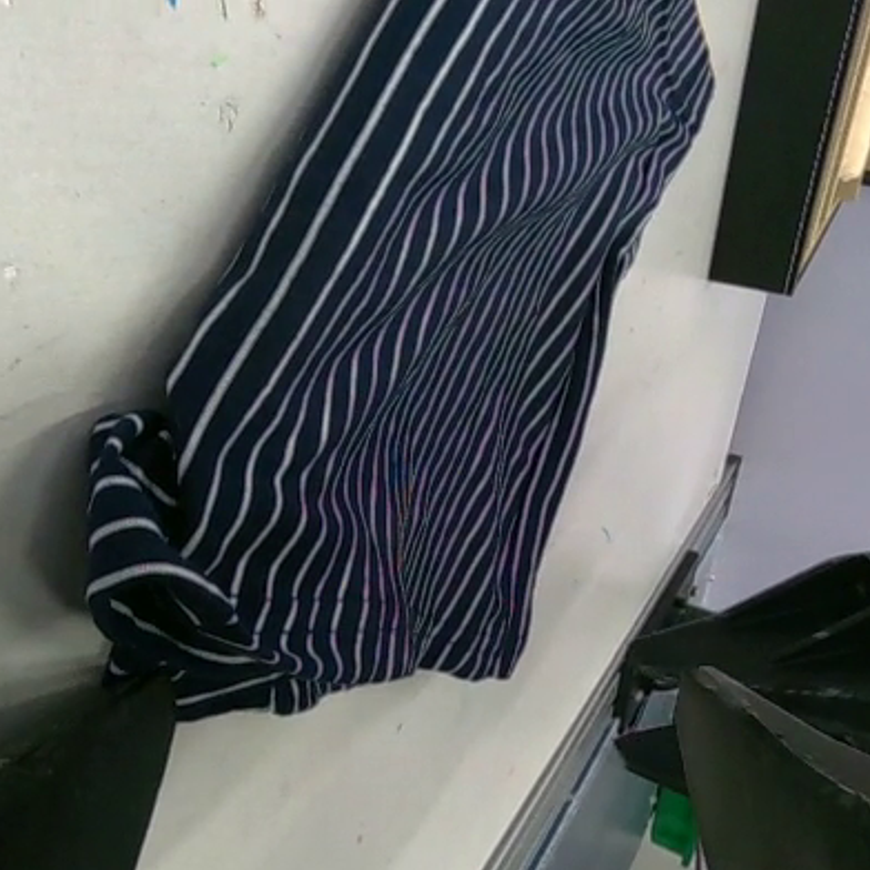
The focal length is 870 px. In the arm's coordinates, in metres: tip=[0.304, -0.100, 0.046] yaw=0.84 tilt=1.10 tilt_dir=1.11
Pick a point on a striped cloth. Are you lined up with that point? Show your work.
Striped cloth: pixel (327, 522)
Spot straight below the gripper: (309, 634)
Error right in the image ≈ 0.013 m
Error up in the image ≈ 0.016 m
Image right, in the arm's axes = (cos(yaw), sin(yaw)) = (cos(0.84), sin(0.84)) = (0.667, 0.745)
Image up, in the arm's axes = (-sin(yaw), cos(yaw)) = (-0.745, 0.667)
Move = error right × image right + error up × image up = 0.013 × (0.667, 0.745) + 0.016 × (-0.745, 0.667) = (-0.003, 0.020) m
Target = tip + move = (0.304, -0.100) + (-0.003, 0.020) = (0.301, -0.080) m
Length of the move = √((-0.003)² + 0.020²) = 0.02022 m
Lined up (within 0.02 m)? 0.02022 ≥ 0.02, so no
